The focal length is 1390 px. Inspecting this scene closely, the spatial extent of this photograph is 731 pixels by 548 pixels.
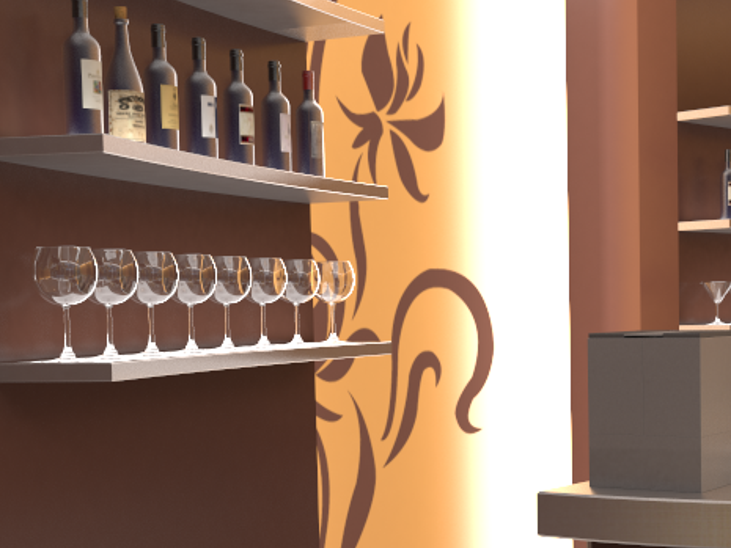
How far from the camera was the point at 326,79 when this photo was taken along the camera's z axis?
520cm

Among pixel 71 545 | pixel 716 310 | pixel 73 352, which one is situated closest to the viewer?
pixel 73 352

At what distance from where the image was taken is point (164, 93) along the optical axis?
3.13 meters

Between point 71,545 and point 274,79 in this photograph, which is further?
point 274,79

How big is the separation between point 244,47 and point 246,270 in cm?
69

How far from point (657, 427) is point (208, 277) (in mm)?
1053

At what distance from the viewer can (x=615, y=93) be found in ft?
22.1

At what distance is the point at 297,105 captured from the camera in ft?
12.9

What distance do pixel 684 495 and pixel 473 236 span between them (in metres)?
3.08

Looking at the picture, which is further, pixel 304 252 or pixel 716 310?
pixel 716 310

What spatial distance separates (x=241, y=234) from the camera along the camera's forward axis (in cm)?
368

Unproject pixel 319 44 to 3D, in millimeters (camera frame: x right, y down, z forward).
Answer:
(-156, -823, 5183)

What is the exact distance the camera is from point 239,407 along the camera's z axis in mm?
3639

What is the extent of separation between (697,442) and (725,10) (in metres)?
3.45

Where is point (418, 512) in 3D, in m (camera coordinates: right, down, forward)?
(0.21, 0.95, 5.52)

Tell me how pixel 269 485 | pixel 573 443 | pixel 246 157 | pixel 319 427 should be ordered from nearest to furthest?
1. pixel 246 157
2. pixel 269 485
3. pixel 319 427
4. pixel 573 443

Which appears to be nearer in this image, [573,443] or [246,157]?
[246,157]

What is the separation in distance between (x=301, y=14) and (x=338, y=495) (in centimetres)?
214

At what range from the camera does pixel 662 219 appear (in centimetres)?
570

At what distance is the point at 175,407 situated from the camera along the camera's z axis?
133 inches

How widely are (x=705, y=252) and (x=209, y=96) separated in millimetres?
3052

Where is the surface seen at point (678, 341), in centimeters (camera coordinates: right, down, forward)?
(66, 14, 290)

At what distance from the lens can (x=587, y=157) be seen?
6.82m
